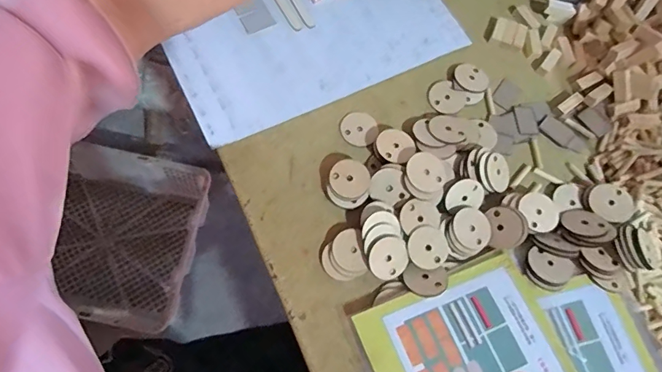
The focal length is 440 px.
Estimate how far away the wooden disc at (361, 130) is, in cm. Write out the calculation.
Edges: (339, 130), (378, 130)
Physical size ≈ 3.6 cm
Size in pixels = 378 - 339 = 39 px
Distance from the camera = focal length * physical size / size in pixels = 440 * 3.6 / 39 = 40.6 cm
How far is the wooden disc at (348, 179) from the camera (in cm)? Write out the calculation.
Edges: (328, 179), (370, 179)
Physical size ≈ 3.6 cm
Size in pixels = 370 - 328 = 42 px
Distance from the camera = focal length * physical size / size in pixels = 440 * 3.6 / 42 = 37.7 cm
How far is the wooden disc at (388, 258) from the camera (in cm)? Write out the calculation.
Edges: (387, 236), (387, 282)
Physical size ≈ 3.6 cm
Size in pixels = 282 - 236 = 46 px
Distance from the camera = focal length * physical size / size in pixels = 440 * 3.6 / 46 = 34.4 cm
